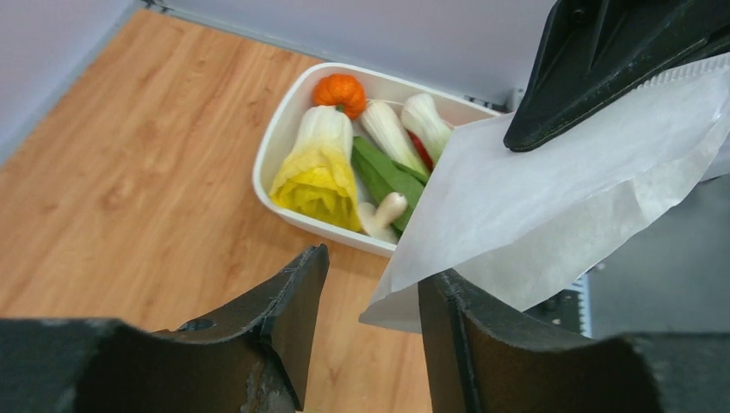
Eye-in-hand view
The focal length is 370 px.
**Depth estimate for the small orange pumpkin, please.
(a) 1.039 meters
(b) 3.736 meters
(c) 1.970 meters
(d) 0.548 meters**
d

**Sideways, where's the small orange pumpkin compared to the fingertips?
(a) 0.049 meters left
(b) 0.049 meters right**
a

